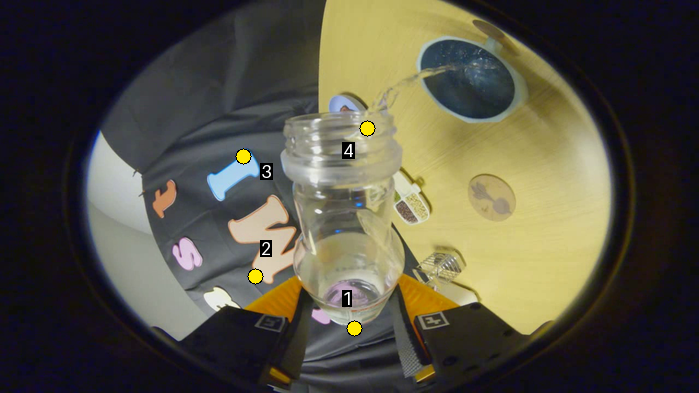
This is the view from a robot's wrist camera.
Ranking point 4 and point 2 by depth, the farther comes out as point 2.
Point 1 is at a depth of 64.2 cm.
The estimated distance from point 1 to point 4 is 91.1 cm.
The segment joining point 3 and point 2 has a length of 61.8 cm.
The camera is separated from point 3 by 68.1 cm.
